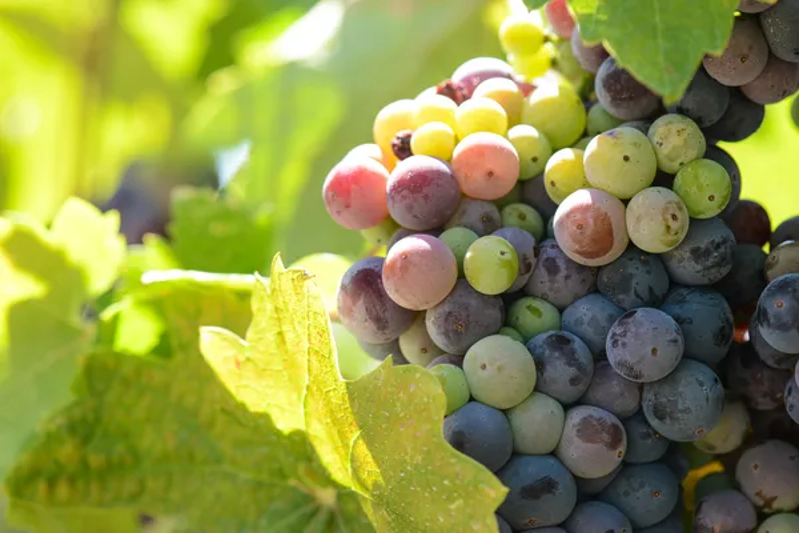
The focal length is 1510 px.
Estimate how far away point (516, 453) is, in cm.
25.4
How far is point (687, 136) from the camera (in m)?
0.258
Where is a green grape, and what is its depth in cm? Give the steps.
Position in the image: (500, 371)
Endpoints: (476, 343), (524, 399)
Size in pixels = sqrt((524 - 476)^2 + (399 - 343)^2) = 74 px
Physical size ≈ 1.2 cm
Distance from the camera = focal length * physical size / size in pixels = 1510 * 1.2 / 74 = 24.5 cm
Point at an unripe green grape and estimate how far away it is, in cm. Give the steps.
Position in the image: (621, 161)
Endpoints: (586, 155), (657, 169)
Size in pixels = sqrt((657 - 586)^2 + (169 - 155)^2) = 72 px
Physical size ≈ 1.2 cm
Distance from the camera = focal length * physical size / size in pixels = 1510 * 1.2 / 72 = 25.2 cm
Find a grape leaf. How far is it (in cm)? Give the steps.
Position in the image: (354, 413)
Endpoints: (253, 323), (493, 528)
Size in pixels = sqrt((493 - 253)^2 + (528 - 323)^2) = 316 px
Physical size ≈ 5.5 cm
Distance from the camera = focal length * physical size / size in pixels = 1510 * 5.5 / 316 = 26.3 cm
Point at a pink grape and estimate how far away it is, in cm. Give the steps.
Position in the image: (591, 227)
Endpoints: (574, 192), (607, 263)
Size in pixels = sqrt((607 - 574)^2 + (263 - 192)^2) = 78 px
Physical size ≈ 1.3 cm
Distance from the camera = focal length * physical size / size in pixels = 1510 * 1.3 / 78 = 25.2 cm
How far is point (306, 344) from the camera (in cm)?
26.7
